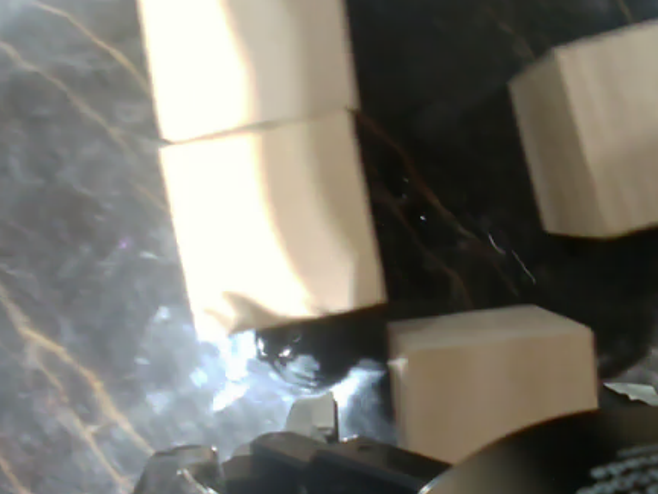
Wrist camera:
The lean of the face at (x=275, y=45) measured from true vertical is 90 deg.
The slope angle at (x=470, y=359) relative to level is 1 deg.
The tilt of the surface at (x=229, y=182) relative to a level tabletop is 1 deg.
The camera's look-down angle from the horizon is 88 deg.
